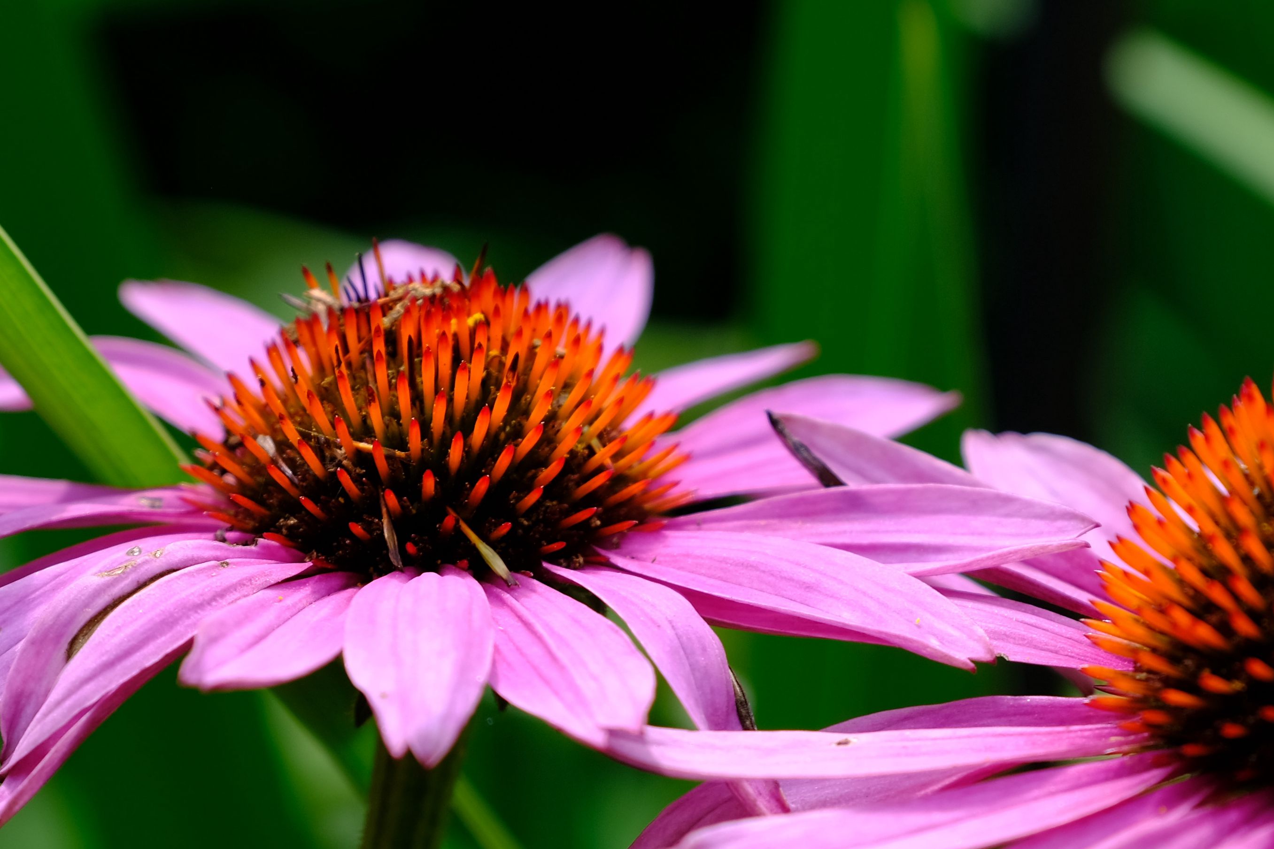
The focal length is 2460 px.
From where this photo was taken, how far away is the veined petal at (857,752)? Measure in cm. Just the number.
14.3

